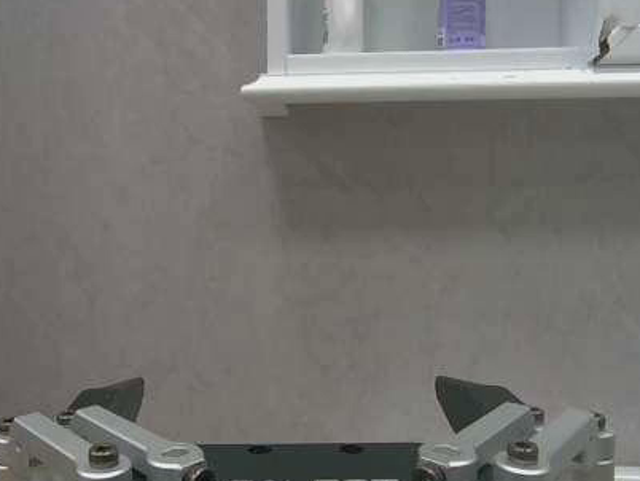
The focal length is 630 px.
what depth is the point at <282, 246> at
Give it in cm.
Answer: ~66.7 centimetres
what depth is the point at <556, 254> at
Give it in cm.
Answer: ~65.8 centimetres
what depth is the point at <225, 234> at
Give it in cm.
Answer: ~66.8 centimetres
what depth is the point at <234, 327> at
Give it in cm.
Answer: ~67.6 centimetres
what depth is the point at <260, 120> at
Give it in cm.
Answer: ~65.7 centimetres
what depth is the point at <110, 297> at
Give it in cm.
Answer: ~67.8 centimetres
